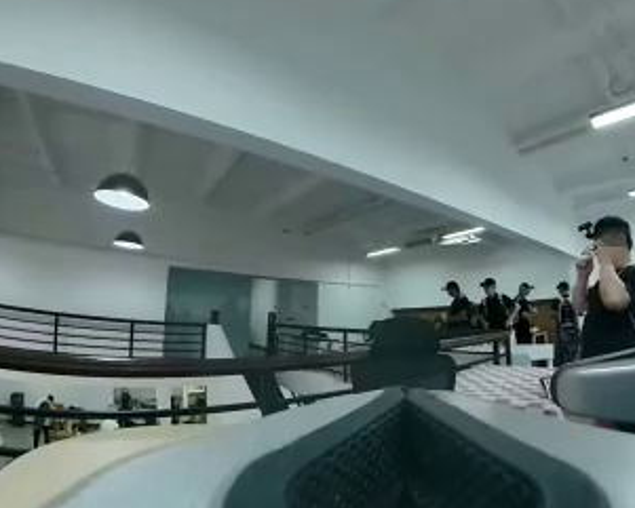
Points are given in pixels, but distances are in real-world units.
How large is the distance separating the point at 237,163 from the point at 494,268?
18.026 ft

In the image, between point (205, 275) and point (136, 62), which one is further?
point (205, 275)

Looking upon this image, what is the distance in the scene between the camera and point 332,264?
8.071 m

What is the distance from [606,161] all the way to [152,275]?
29.170ft

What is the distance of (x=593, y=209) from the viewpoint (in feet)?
15.672

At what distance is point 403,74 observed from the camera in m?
2.583

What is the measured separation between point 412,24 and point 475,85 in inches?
43.68

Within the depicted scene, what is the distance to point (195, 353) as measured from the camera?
7114 mm

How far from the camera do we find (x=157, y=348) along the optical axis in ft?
21.897

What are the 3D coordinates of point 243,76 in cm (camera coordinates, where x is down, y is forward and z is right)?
(-103.8, 178.1, -47.7)

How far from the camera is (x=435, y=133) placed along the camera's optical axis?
8.818ft

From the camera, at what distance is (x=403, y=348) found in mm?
1481

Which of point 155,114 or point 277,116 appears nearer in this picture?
point 155,114

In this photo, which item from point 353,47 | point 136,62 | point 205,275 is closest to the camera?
point 136,62

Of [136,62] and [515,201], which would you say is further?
[515,201]

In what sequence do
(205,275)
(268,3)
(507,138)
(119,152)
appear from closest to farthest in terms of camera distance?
(268,3) < (507,138) < (119,152) < (205,275)

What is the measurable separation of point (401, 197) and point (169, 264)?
19.801 feet

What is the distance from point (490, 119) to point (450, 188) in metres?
1.661

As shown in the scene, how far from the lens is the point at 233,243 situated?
24.422 ft

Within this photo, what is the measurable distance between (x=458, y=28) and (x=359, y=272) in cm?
657.2

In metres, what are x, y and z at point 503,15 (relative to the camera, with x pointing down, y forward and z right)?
(-2.143, 2.056, 1.528)

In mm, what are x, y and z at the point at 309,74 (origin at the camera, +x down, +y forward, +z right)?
(-1222, 2030, -101)

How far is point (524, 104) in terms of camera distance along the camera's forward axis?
3074mm
